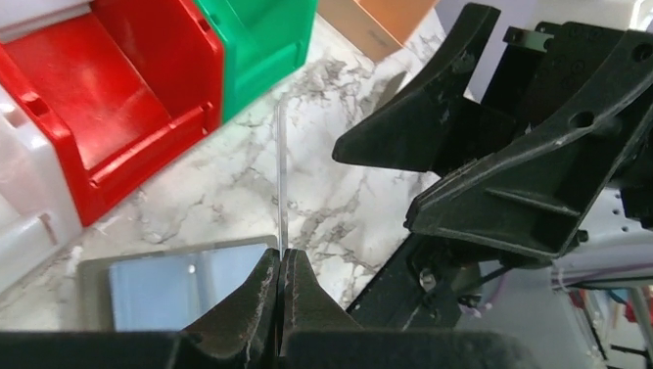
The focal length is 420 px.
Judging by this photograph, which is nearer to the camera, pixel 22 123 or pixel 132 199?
pixel 22 123

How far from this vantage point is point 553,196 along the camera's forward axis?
20.0cm

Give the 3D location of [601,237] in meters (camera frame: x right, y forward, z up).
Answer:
(0.270, 0.425, -0.052)

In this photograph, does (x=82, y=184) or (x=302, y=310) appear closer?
(x=302, y=310)

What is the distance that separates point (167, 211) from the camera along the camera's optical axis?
295 millimetres

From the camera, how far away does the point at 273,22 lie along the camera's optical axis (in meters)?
0.363

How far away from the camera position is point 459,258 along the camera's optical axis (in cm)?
53.1

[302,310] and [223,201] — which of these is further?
[223,201]

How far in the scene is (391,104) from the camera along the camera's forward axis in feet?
0.778

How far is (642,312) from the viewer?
1220 millimetres

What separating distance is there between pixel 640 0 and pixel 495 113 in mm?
78

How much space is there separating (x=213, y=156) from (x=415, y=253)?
0.266 meters

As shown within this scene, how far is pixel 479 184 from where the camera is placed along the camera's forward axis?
0.594 ft

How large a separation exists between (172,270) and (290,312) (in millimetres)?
212

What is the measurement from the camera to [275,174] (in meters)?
0.375

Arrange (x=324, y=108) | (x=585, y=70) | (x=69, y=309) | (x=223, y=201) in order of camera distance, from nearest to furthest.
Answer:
(x=585, y=70), (x=69, y=309), (x=223, y=201), (x=324, y=108)

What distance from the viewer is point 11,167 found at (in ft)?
0.628

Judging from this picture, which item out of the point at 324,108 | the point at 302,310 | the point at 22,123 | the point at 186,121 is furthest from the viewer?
the point at 324,108

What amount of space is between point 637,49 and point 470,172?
82 mm

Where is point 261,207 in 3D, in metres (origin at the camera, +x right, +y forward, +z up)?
(-0.055, 0.356, -0.019)

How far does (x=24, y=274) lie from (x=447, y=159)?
9.58 inches

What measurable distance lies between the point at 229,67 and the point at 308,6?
102 mm

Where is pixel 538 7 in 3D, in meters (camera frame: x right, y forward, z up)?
(0.119, 0.248, 0.100)
